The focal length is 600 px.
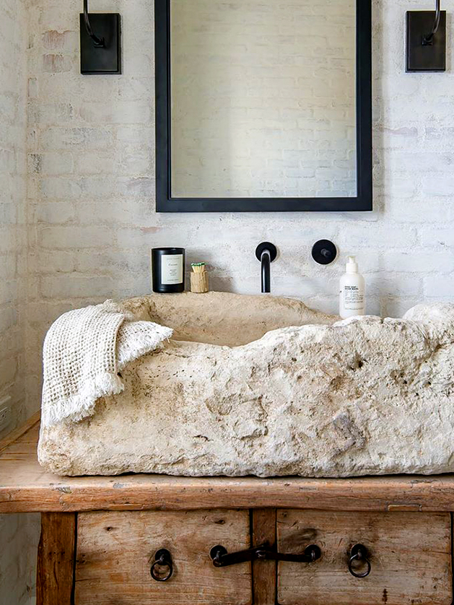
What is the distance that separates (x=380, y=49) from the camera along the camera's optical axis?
1588mm

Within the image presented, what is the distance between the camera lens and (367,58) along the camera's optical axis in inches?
61.5

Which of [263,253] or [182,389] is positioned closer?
[182,389]

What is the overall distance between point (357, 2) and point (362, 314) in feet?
2.70

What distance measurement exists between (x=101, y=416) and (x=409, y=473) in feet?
1.83

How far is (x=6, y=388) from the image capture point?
1.60 m

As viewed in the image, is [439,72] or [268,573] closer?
[268,573]

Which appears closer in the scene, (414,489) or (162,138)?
(414,489)

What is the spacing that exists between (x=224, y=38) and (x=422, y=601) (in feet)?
4.54

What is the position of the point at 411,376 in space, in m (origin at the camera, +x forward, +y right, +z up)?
(1.05, 0.32, -0.13)

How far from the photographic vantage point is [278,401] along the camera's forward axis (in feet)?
3.44

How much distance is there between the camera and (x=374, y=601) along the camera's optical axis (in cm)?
108

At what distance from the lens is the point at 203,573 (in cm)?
109

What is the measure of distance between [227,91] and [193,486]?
1.04 metres

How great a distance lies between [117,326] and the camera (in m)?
1.12

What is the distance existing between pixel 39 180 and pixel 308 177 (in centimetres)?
73

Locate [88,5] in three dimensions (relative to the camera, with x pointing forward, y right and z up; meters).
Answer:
(1.61, -0.37, 0.79)

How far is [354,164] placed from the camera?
159 centimetres

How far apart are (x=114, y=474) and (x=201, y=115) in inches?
37.8

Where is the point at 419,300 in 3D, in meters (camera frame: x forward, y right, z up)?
(1.63, 0.53, 0.00)

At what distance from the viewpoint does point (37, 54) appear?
5.35 ft
